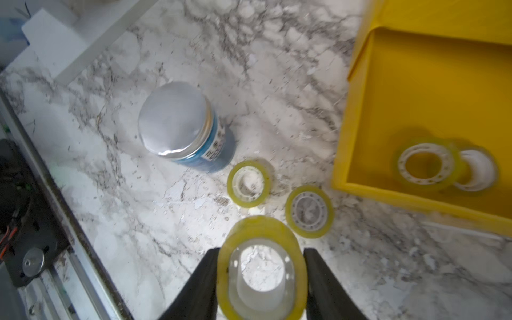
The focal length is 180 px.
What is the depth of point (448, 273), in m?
0.165
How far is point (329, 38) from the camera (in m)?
0.232
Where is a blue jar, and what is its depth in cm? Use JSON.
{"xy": [184, 132], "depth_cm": 14.1}
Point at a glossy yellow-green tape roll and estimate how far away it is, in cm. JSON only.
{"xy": [244, 302], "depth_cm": 7.7}
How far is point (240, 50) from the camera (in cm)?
24.8
